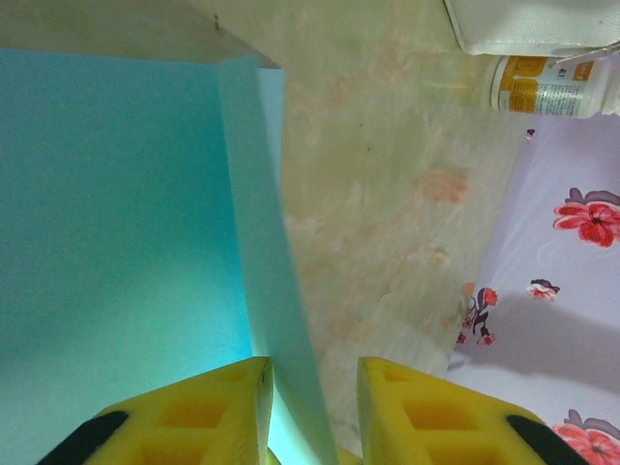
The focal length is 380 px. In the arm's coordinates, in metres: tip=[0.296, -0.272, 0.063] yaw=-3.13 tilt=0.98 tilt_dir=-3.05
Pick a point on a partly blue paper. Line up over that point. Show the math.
Partly blue paper: at (123, 285)
Where the gripper would land: (185, 286)
Error right in the picture ≈ -0.019 m
Error up in the picture ≈ 0.010 m
Picture right, in the arm's axes = (cos(yaw), sin(yaw)) = (cos(-3.13), sin(-3.13)) = (-1.000, -0.012)
Picture up, in the arm's axes = (-sin(yaw), cos(yaw)) = (0.012, -1.000)
Move = error right * picture right + error up * picture up = -0.019 * (-1.000, -0.012) + 0.010 * (0.012, -1.000) = (0.019, -0.010) m
Goal = tip + move = (0.296, -0.272) + (0.019, -0.010) = (0.315, -0.282) m
Length of the move = sqrt(0.019^2 + (-0.010)^2) = 0.021 m
Lined up to begin with (within 0.02 m)? 0.021 >= 0.02, so no
